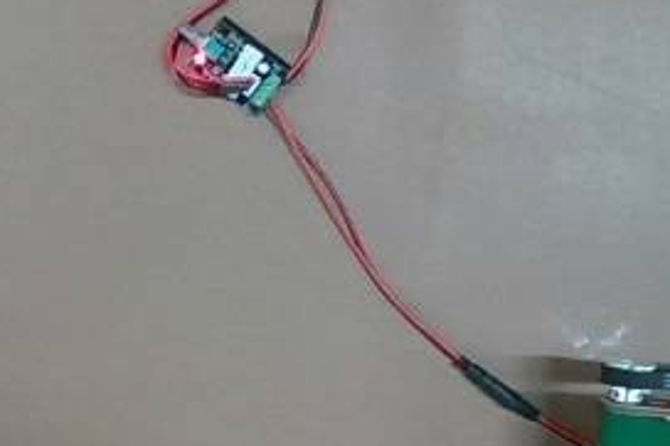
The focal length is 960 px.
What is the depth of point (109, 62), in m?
0.554
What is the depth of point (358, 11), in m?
0.551
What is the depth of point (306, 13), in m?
0.551
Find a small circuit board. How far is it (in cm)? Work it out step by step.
Position in the image: (245, 62)
Edge pixels: (202, 38), (275, 93)
Apparent size = sqrt((275 - 202)^2 + (93 - 38)^2) = 91 px
Actual size: about 5.2 cm
Distance = focal length * actual size / apparent size = 960 * 5.2 / 91 = 54.9 cm
